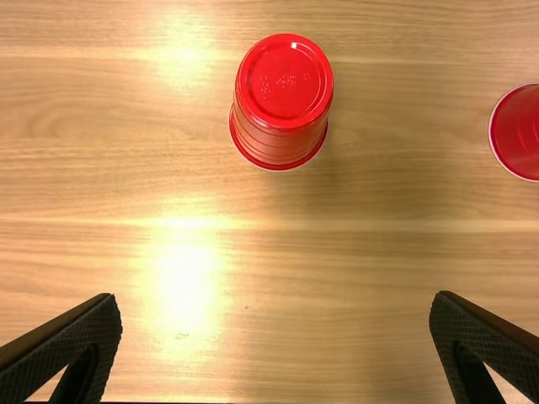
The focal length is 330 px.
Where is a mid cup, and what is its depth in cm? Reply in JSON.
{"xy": [518, 131], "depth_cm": 29.7}
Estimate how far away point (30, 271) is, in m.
0.316
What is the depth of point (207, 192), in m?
0.321
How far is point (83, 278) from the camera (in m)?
0.318
